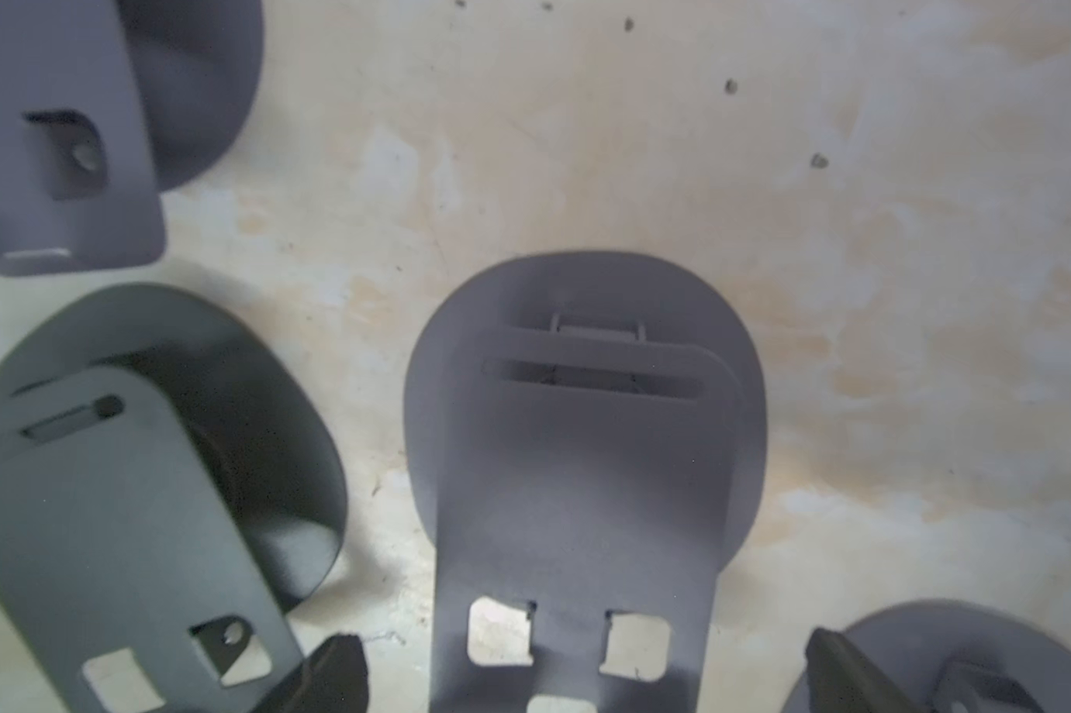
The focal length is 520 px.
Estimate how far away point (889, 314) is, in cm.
11.3
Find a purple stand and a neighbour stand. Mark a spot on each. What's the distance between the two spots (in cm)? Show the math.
Purple stand: pixel (577, 458), depth ≈ 10.4 cm
Neighbour stand: pixel (119, 540), depth ≈ 10.8 cm
Offset in the image plane ≈ 9.6 cm
Depth offset = 10.8 − 10.4 = 0.4 cm
Straight-line distance = √(offset in the image plane² + depth offset²) = √(9.6² + 0.4²) = 9.6 cm
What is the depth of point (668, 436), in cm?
10.2
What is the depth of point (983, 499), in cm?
12.0
